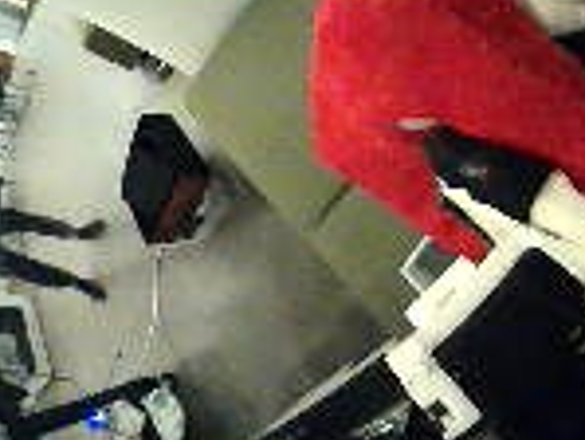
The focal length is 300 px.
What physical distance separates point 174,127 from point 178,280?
0.75 m

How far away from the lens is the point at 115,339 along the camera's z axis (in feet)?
5.55

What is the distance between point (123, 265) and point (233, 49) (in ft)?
4.85

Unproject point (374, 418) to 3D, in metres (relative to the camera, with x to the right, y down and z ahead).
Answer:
(0.200, 0.477, 0.616)

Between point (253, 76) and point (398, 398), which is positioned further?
point (253, 76)

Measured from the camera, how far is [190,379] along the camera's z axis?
53.35 inches

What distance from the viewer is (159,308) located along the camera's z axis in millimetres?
1488

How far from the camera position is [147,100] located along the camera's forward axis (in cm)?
169.8

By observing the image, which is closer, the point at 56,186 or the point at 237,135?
the point at 237,135

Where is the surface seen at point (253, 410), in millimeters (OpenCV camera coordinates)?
(-174, 852, 1177)

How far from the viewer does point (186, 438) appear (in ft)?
4.44

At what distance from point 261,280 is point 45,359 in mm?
2938

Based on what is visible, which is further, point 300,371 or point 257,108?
point 300,371

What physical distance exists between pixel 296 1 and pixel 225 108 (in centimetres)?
33.6

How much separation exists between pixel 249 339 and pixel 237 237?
44.5cm

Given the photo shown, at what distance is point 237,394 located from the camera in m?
1.22

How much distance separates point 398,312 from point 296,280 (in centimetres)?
64.1

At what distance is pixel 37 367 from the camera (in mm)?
2207

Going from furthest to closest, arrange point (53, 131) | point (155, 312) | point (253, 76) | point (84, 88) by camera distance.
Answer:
1. point (53, 131)
2. point (84, 88)
3. point (155, 312)
4. point (253, 76)

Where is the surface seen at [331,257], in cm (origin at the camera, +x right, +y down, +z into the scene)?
(7.9, 7.5, 59.1)

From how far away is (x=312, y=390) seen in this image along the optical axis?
1053 millimetres

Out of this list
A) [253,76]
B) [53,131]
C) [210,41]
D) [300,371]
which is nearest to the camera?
[253,76]

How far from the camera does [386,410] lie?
1.988ft
